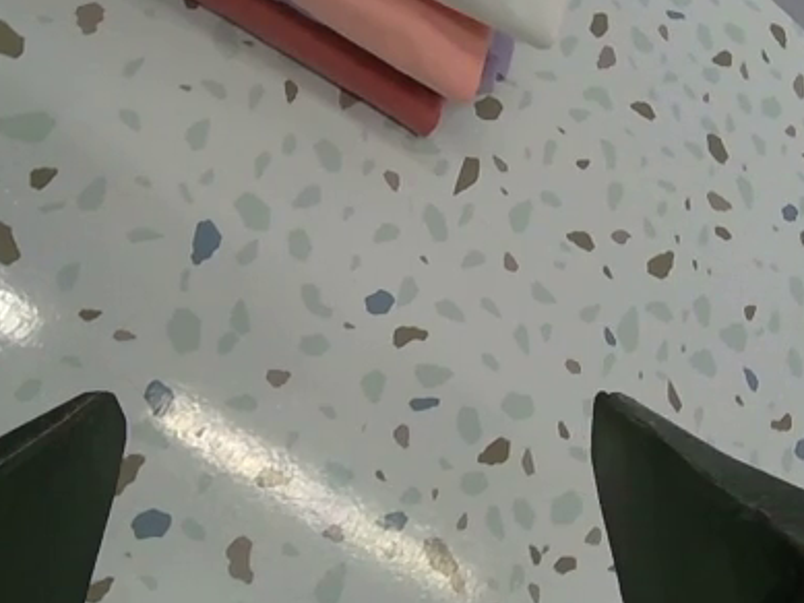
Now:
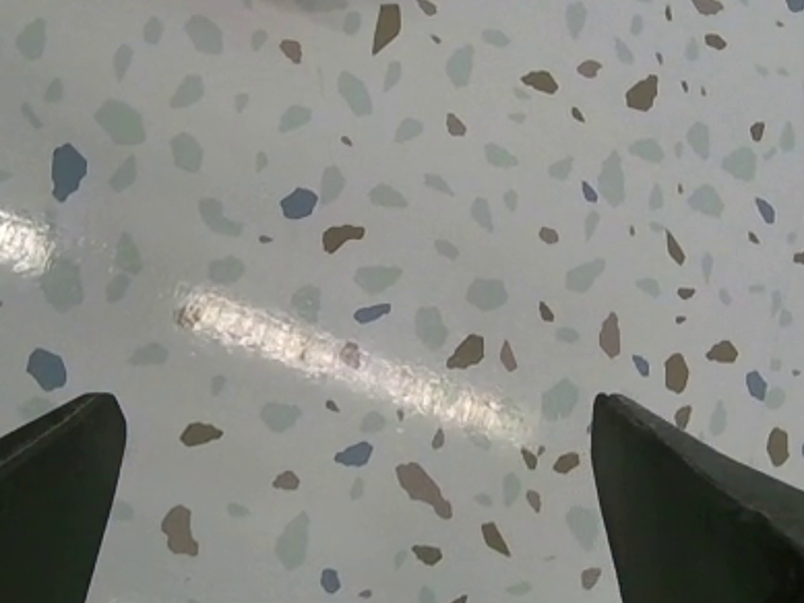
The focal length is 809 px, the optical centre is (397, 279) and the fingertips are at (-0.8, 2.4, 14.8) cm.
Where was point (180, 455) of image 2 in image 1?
[252, 493]
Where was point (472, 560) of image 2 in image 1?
out of view
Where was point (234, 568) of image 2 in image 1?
[279, 601]
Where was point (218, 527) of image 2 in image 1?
[271, 562]
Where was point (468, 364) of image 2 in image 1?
[494, 462]
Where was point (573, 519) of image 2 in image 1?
out of view
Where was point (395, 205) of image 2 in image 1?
[455, 318]
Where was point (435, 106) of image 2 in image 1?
[496, 244]
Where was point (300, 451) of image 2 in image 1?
[349, 509]
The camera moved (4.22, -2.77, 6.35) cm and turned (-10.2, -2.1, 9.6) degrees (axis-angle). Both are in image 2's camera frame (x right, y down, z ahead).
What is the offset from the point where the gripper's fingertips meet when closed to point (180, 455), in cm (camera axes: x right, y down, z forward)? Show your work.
Match in image 1: (252, 493)
Lens distortion: small
Without the rotation = (252, 493) rotated by (10.2, 2.1, -9.6) degrees = (311, 362)
Shift in x = 311 - 180 = 131 px
Pixels from centre = 311 - 397 = -86 px
Depth = (focal length × move right - pixels from centre × move ahead) / shift = (809 × 4.22 - (-86) × 6.35) / 131 = (3413.98 - (-546.1)) / 131 = 3960.08 / 131 = 30.2 cm
Right of the camera = (x - centre x) × depth / focal length = (180 - 397) × 30.2 / 809 = -8.1 cm
Down from the camera = (y - centre y) × depth / focal length = (455 - 279) × 30.2 / 809 = 6.6 cm
From the fingertips = (right, down, depth) - fingertips = (-8.1, 6.6, 30.2) - (-0.8, 2.4, 14.8) = (-7.3, 4.2, 15.4) cm
Would closing now pinch that exact spot? no
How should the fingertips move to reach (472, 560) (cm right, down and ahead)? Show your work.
Match in image 1: out of view, so can't triangulate
Depth ≈ 33.5 cm
Right of the camera = (x - centre x) × depth / focal length = (472 - 397) × 33.5 / 809 = 3.1 cm
Down from the camera = (y - centre y) × depth / focal length = (560 - 279) × 33.5 / 809 = 11.6 cm
From the fingertips = (right, down, depth) - fingertips = (3.1, 11.6, 33.5) - (-0.8, 2.4, 14.8) = (3.9, 9.2, 18.7) cm
Would closing now pinch that exact spot? no
